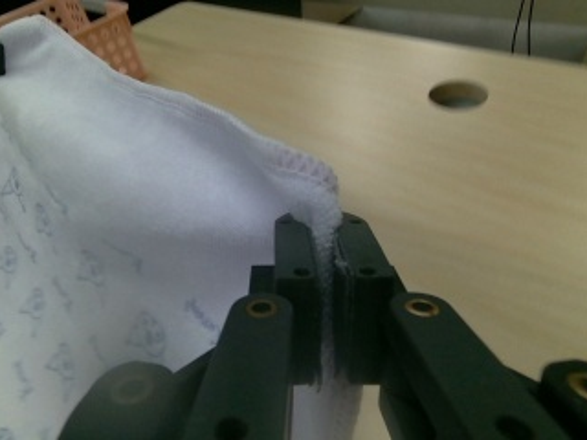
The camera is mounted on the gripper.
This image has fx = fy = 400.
Q: Depth reading at the spot at column 382, row 239, in centimetres?
A: 26.1
Q: Estimate, in the real 3D scene, the distance from the spot at column 147, row 65 to the spot at column 382, row 239. In centimetres, please.
A: 42.7
Q: Quick one: the spot at column 404, row 303 nearer the lens than the spot at column 211, row 301?
A: Yes
Q: Farther one, the spot at column 143, row 215 or the spot at column 365, row 120?
A: spot at column 365, row 120
Q: For this photo, is the spot at column 509, row 241 or the spot at column 147, row 65 closer to the camera?
A: spot at column 509, row 241
Q: How far is the spot at column 365, row 120 from the spot at column 509, row 241, in centimetres?
A: 16.4
